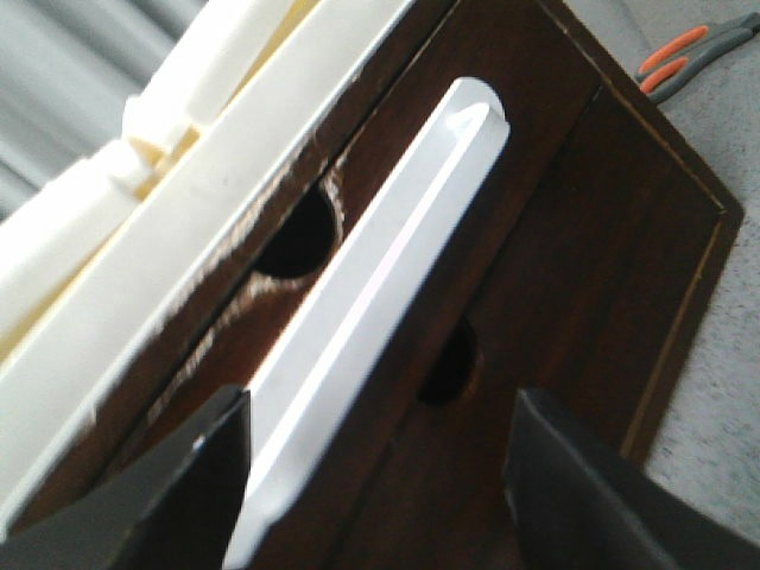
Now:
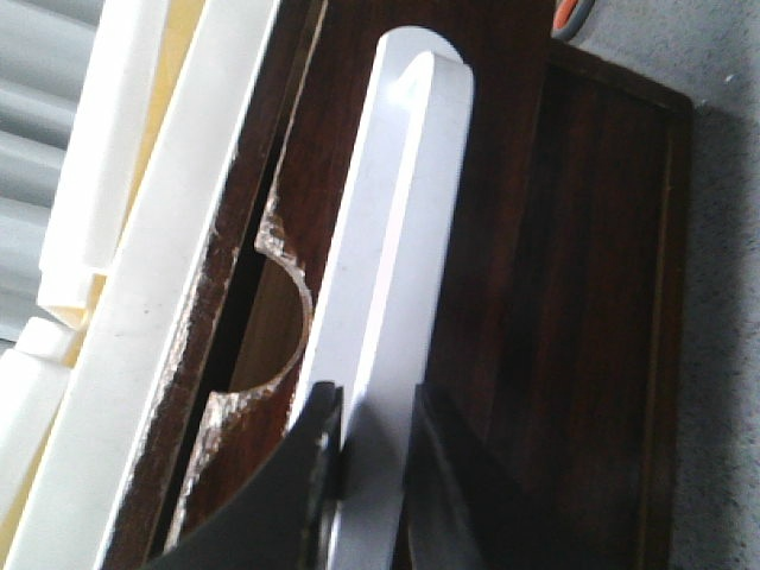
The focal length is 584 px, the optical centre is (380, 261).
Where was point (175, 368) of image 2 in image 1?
[235, 244]
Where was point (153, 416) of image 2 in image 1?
[200, 279]
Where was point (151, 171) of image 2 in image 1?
[279, 56]
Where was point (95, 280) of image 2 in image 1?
[188, 133]
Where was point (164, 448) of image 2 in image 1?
[197, 310]
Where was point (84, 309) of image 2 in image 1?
[166, 154]
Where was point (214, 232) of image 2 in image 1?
[313, 137]
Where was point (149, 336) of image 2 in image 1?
[218, 205]
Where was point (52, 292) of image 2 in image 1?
[144, 126]
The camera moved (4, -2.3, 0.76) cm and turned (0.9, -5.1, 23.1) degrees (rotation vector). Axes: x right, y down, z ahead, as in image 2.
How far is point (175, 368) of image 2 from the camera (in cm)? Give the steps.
Match in image 1: (235, 244)
Lens distortion: small
Corrected for the turn = (235, 244) rotated by (-0.9, 5.1, -23.1) degrees = (294, 300)
Parallax in x = 294 - 175 = 119 px
Pixels from centre = 294 - 380 = -86 px
Depth = (focal length * move right - pixels from centre * move ahead) / parallax = (584 * 4 - (-86) * 0.76) / 119 = (2336 - (-65.36)) / 119 = 2401.36 / 119 = 20.2 cm
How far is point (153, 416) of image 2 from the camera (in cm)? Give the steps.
Match in image 1: (200, 279)
Lens distortion: small
Corrected for the turn = (200, 279) rotated by (-0.9, 5.1, -23.1) degrees = (277, 345)
Parallax in x = 277 - 153 = 124 px
Pixels from centre = 277 - 380 = -103 px
Depth = (focal length * move right - pixels from centre * move ahead) / parallax = (584 * 4 - (-103) * 0.76) / 124 = (2336 - (-78.28)) / 124 = 2414.28 / 124 = 19.5 cm
